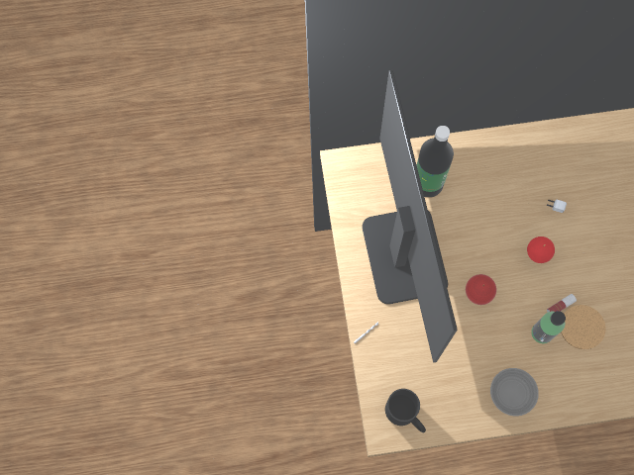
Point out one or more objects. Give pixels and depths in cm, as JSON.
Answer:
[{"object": "bowl", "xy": [514, 392], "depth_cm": 208.3}, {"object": "bottle", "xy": [435, 162], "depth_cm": 204.4}]

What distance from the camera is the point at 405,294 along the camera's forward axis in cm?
215.0

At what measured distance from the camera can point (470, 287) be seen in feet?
6.92

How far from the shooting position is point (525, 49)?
214.0 cm

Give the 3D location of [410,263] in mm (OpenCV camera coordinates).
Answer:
(213, 60, 2088)

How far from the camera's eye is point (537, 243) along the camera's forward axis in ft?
7.01

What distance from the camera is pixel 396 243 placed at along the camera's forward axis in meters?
2.06

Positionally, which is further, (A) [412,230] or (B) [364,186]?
(B) [364,186]

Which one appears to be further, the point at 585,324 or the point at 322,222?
the point at 322,222

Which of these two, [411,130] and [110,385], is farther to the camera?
[110,385]

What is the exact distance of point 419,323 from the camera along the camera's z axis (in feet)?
7.02

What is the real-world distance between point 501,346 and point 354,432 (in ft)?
3.26

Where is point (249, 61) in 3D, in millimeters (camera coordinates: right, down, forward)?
(-252, -652, 3404)

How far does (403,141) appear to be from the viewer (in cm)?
186.1

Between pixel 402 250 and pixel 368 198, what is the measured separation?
0.776 feet

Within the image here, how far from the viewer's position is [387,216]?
221.0cm

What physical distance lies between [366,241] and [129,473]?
1.29 meters

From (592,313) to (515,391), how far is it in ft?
0.87
